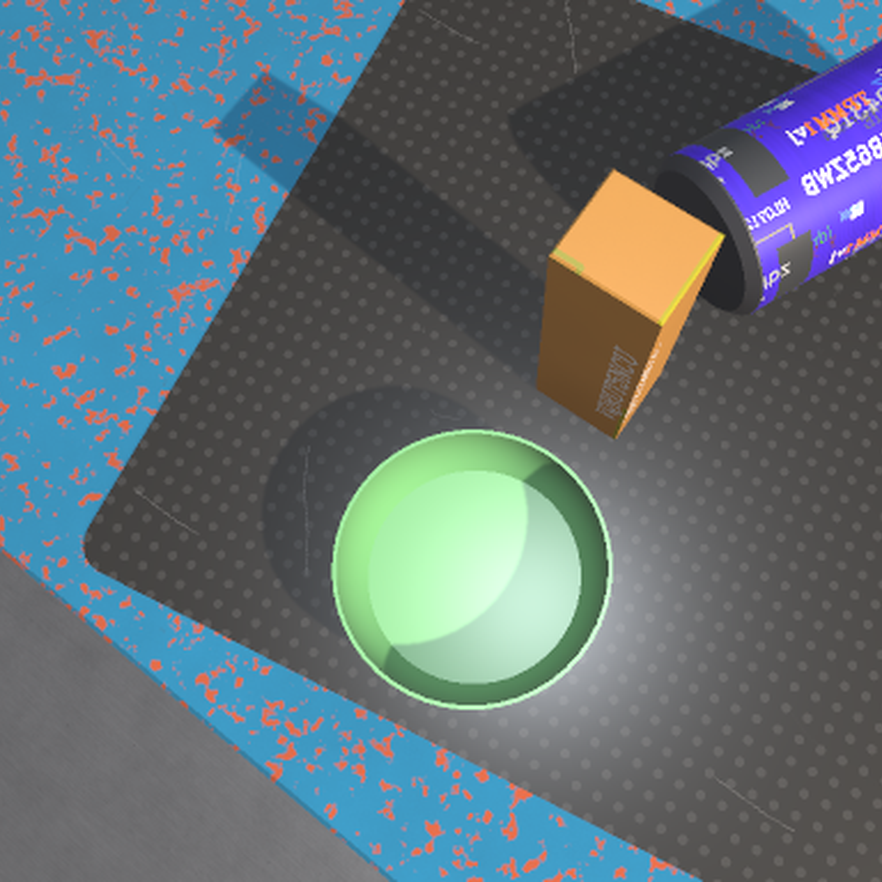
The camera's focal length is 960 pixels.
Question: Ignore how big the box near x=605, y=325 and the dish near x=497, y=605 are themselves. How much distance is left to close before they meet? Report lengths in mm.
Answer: 25

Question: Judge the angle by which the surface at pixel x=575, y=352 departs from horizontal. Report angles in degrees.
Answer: 90

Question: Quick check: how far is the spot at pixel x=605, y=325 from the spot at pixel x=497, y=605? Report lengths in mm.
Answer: 123

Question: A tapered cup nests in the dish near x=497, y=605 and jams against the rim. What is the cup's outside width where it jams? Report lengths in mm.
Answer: 94

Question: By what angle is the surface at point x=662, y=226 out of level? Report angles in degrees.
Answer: 0

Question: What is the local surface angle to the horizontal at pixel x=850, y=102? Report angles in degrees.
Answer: 13

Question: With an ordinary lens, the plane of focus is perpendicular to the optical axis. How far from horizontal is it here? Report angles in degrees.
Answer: 16

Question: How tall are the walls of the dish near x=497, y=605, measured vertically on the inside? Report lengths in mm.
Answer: 26

